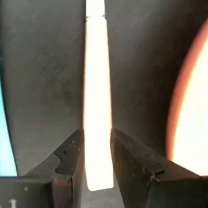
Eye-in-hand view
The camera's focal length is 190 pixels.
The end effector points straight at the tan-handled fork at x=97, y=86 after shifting 0.0 inches to the right and 1.1 inches up.
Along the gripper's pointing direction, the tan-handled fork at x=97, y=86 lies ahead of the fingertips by 0.5 inches.
